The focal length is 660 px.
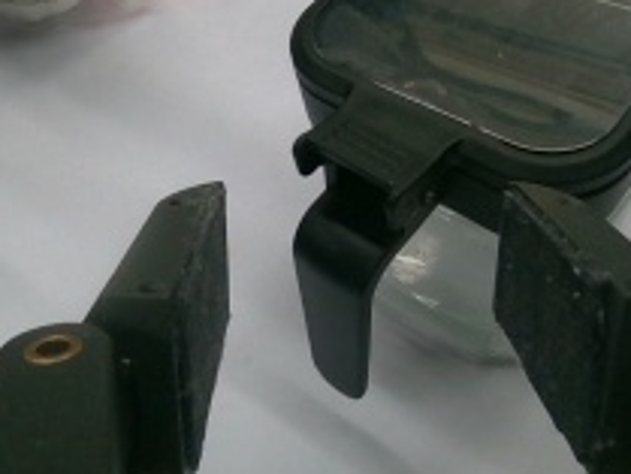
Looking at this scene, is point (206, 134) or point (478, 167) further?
point (206, 134)

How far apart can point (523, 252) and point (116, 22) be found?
0.813 ft

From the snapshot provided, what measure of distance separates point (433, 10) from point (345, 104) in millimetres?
33

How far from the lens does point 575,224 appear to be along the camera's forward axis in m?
0.085

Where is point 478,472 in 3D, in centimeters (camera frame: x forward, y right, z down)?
(16.5, 4.0, 5.8)

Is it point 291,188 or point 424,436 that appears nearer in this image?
point 424,436

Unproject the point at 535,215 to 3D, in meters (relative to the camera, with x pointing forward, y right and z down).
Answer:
(0.089, 0.030, -0.003)

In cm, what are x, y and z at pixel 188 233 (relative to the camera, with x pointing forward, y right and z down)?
(8.7, -1.7, 0.0)

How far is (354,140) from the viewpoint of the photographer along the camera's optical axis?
0.382 feet

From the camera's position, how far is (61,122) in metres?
0.259

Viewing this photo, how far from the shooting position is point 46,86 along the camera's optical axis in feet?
0.894

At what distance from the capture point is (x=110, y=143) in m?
0.248

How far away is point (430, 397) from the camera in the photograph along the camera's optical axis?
177mm

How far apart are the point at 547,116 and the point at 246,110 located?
14.7cm

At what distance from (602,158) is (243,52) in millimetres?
183

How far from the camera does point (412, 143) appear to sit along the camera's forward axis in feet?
0.380

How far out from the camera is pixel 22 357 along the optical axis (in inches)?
2.67

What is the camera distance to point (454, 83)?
0.124m

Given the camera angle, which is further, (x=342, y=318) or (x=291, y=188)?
(x=291, y=188)

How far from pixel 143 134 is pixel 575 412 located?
0.202 meters

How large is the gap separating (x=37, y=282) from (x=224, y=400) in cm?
8.0

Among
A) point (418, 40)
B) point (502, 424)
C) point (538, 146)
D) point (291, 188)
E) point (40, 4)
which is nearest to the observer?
point (538, 146)

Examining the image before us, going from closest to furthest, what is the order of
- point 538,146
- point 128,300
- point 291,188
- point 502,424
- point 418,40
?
point 128,300 → point 538,146 → point 418,40 → point 502,424 → point 291,188
